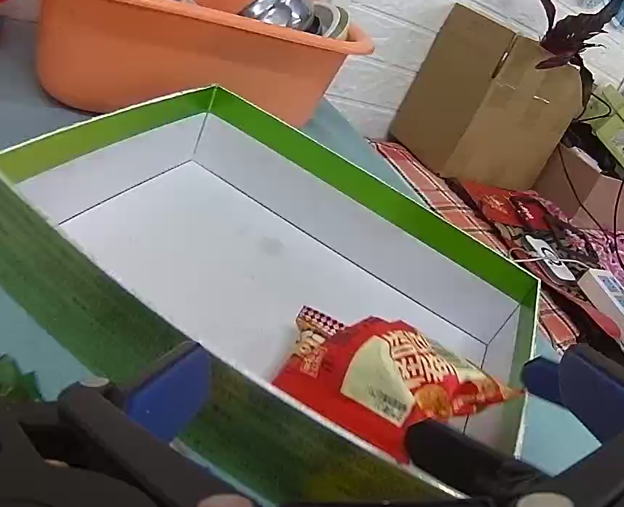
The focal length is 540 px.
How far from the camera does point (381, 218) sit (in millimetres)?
377

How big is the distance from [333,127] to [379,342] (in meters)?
0.415

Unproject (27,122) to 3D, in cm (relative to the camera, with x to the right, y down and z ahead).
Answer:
(-23.0, -9.9, 38.2)

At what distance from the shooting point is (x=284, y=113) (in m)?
0.493

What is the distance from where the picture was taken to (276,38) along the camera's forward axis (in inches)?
15.73

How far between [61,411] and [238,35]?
0.369 metres

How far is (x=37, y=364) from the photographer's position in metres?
0.236

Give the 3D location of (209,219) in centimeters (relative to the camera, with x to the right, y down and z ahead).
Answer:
(-7.2, -2.3, 37.7)

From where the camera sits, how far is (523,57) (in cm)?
70.4

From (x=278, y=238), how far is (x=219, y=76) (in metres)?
0.148

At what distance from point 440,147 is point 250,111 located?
48.8 cm

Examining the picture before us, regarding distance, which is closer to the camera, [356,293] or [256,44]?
[356,293]

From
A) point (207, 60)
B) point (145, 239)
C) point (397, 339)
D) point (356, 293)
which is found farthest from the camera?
point (207, 60)

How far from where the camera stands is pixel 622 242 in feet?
3.146

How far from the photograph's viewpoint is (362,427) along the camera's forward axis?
21.3cm

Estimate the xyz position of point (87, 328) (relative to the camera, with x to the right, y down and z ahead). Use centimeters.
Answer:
(-10.3, 3.5, 23.2)

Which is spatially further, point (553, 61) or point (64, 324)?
point (553, 61)

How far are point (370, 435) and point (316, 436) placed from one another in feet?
0.087

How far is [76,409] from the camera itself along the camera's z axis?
8.7 cm

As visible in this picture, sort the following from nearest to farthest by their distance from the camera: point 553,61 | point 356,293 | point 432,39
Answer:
point 356,293 → point 553,61 → point 432,39

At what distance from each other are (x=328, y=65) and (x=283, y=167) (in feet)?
0.437

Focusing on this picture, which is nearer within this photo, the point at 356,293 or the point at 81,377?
the point at 81,377

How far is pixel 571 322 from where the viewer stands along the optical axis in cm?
61.8
